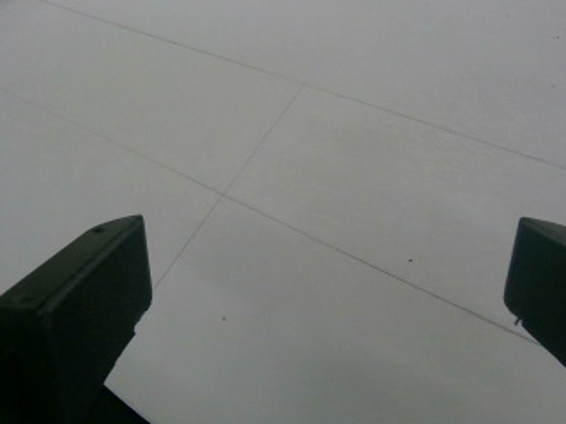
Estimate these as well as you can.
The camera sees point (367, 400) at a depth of 160 millimetres.
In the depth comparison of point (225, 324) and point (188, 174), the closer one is point (225, 324).
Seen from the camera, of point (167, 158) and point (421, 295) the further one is point (167, 158).
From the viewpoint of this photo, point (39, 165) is 251 millimetres away.
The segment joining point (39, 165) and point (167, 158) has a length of 88 millimetres.
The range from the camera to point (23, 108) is 280 millimetres.
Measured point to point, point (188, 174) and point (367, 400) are 153 millimetres apart.
